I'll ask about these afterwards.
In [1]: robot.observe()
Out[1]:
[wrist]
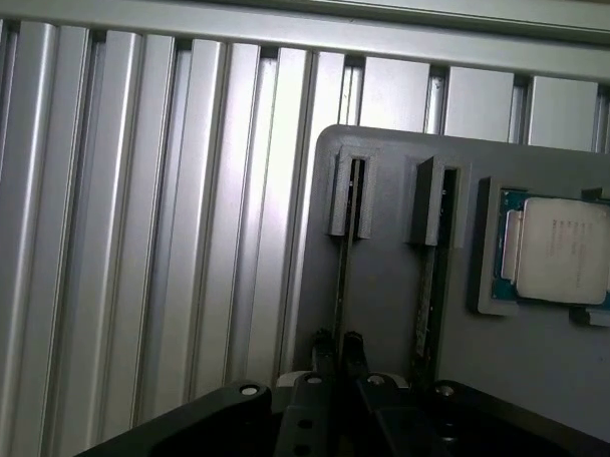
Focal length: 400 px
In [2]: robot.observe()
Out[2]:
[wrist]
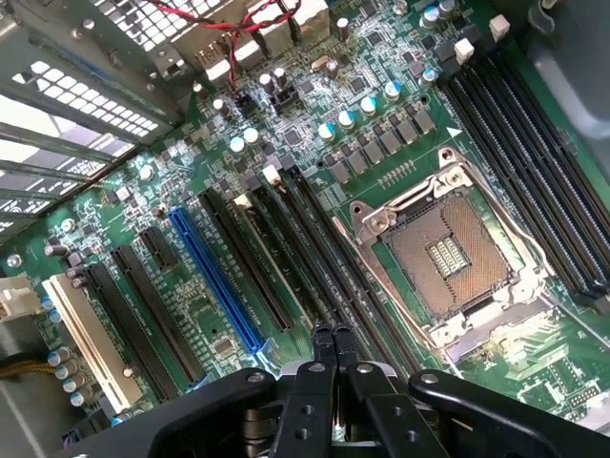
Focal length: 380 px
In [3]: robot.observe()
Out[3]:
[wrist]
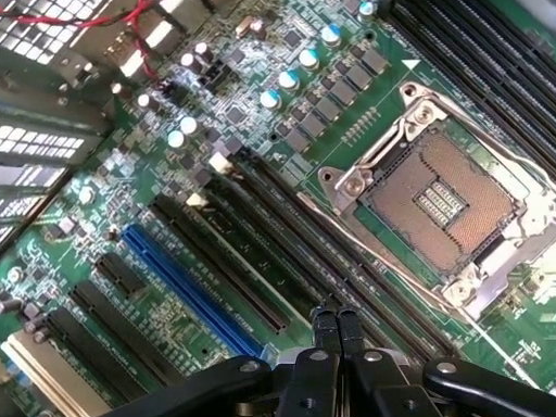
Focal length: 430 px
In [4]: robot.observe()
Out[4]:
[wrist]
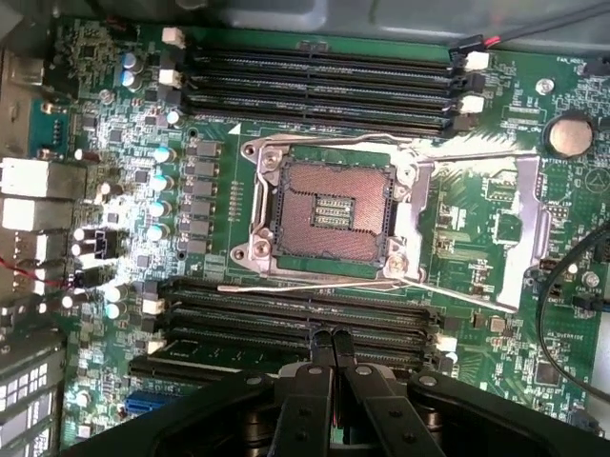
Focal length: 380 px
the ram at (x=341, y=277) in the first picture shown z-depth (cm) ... 16.8
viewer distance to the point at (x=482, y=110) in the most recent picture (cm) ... 17.3
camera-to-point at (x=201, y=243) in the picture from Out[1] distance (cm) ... 18.0
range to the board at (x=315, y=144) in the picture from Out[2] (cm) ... 20.9
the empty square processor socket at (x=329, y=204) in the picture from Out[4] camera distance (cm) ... 19.6
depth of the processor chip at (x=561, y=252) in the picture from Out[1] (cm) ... 16.0
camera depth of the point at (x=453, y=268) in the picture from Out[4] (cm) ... 19.4
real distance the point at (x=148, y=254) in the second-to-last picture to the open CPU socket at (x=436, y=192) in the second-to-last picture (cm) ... 14.1
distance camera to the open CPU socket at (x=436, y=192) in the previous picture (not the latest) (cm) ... 19.7
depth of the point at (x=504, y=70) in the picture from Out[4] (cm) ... 18.7
